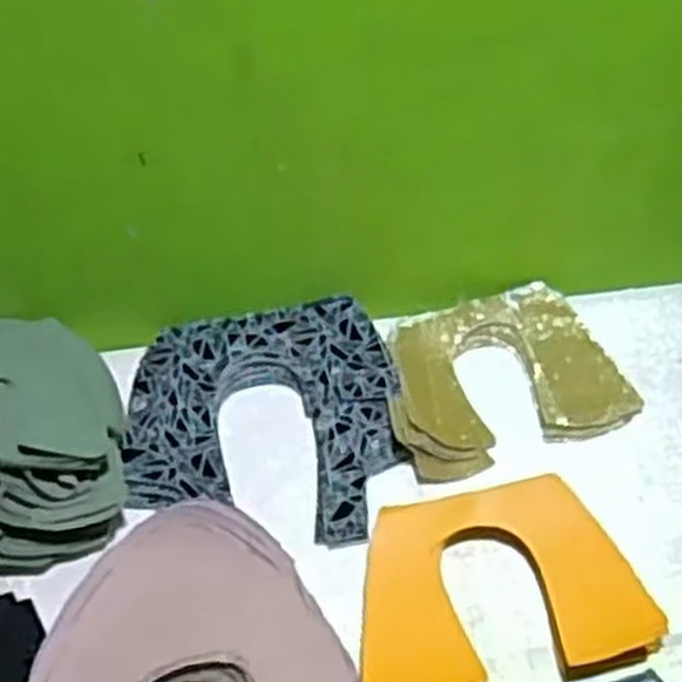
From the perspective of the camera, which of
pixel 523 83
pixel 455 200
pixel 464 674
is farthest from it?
pixel 455 200

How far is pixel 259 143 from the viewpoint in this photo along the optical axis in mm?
658

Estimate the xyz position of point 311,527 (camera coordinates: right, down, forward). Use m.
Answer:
(-0.018, 0.118, 0.657)

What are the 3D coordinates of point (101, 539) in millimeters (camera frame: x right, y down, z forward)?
(-150, 125, 659)

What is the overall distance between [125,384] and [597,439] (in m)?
0.325

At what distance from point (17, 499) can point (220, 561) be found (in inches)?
5.32

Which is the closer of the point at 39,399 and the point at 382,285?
the point at 39,399

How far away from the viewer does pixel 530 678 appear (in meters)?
0.591

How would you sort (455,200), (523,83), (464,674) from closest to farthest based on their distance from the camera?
(464,674) < (523,83) < (455,200)

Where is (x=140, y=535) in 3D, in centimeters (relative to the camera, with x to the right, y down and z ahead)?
(-11.7, 11.4, 61.2)

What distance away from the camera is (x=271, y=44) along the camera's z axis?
0.605m

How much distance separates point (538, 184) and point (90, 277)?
320 millimetres

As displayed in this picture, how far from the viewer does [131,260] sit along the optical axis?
0.724m

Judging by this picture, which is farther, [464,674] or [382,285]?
[382,285]

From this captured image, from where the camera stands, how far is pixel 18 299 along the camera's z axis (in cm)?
73.4

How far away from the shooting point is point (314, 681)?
1.821ft

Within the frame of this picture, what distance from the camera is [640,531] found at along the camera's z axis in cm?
63.8

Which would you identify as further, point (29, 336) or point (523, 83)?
point (29, 336)

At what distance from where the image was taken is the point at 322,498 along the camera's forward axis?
66.7cm

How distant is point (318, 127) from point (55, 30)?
165 mm

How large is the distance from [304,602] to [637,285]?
0.356 metres

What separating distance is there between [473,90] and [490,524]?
269mm

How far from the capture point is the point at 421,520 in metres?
0.631
